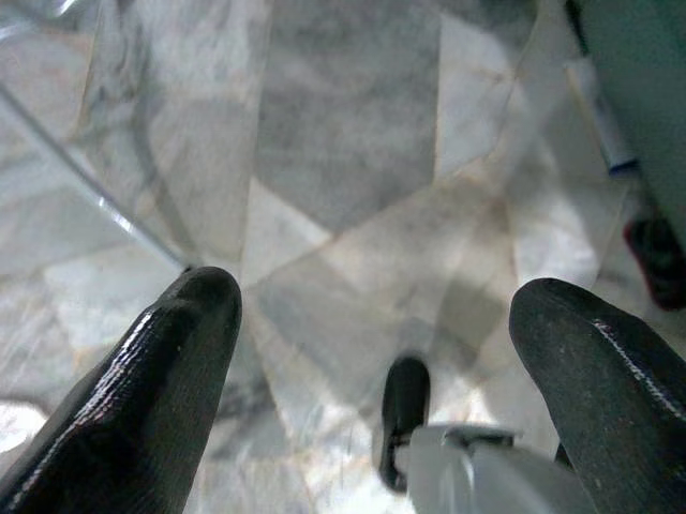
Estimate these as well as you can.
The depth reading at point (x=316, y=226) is 28 inches.
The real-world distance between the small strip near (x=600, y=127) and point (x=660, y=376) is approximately 32 inches.
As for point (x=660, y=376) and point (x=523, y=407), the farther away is point (x=523, y=407).
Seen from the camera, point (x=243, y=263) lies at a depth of 27 inches.
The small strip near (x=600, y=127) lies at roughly 29 inches from the camera.
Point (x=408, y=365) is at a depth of 26 inches.
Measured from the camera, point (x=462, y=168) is 29 inches away.
